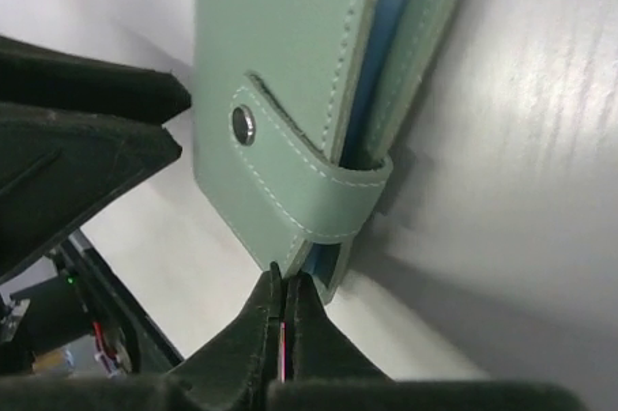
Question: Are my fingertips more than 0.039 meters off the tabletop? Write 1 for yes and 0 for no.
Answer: 0

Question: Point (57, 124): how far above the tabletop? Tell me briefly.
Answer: Point (57, 124) is 0.054 meters above the tabletop.

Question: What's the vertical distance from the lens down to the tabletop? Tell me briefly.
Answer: The lens's height over the tabletop is 0.089 meters.

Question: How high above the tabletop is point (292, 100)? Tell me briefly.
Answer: Point (292, 100) is 0.023 meters above the tabletop.

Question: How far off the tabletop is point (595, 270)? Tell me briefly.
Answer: Measured up from the tabletop, point (595, 270) is at 0.000 meters.

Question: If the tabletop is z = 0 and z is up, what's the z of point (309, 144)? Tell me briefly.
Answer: Relative to the tabletop, the height of point (309, 144) is 0.025 meters.

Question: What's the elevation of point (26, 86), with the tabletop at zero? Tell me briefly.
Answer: Measured up from the tabletop, point (26, 86) is at 0.051 meters.

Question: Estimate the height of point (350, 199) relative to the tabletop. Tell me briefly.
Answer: Relative to the tabletop, the height of point (350, 199) is 0.022 meters.

